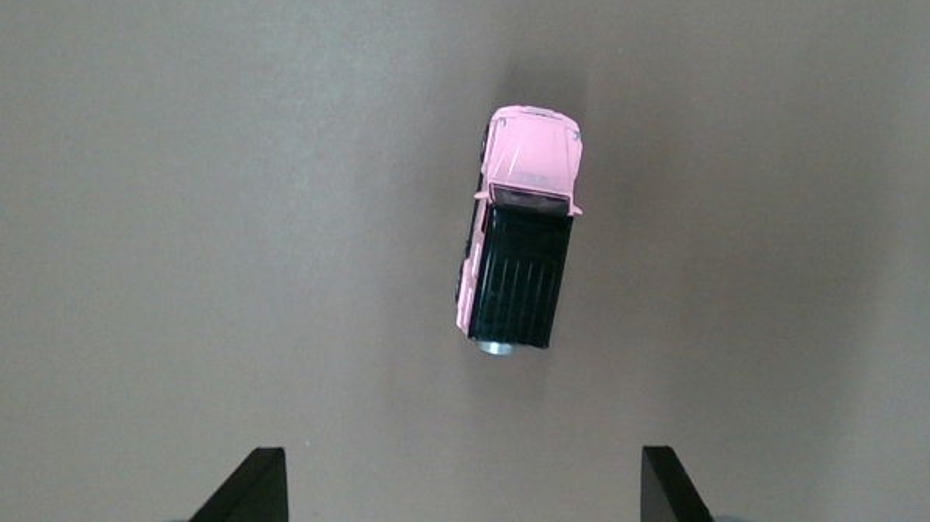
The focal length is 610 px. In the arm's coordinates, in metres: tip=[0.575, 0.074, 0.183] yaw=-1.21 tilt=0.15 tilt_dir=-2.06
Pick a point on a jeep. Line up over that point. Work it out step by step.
Jeep: pixel (519, 231)
Where the gripper would land: (453, 274)
Error right in the picture: about 0.033 m
Error up in the picture: about 0.034 m
Picture right, in the arm's axes = (cos(yaw), sin(yaw)) = (cos(-1.21), sin(-1.21)) = (0.353, -0.936)
Picture up, in the arm's axes = (-sin(yaw), cos(yaw)) = (0.936, 0.353)
Move = error right * picture right + error up * picture up = 0.033 * (0.353, -0.936) + 0.034 * (0.936, 0.353) = (0.043, -0.019) m
Goal = tip + move = (0.575, 0.074) + (0.043, -0.019) = (0.618, 0.055) m
Distance to move = sqrt(0.043^2 + (-0.019)^2) = 0.047 m
Already lined up (within 0.02 m)? 0.047 >= 0.02, so no
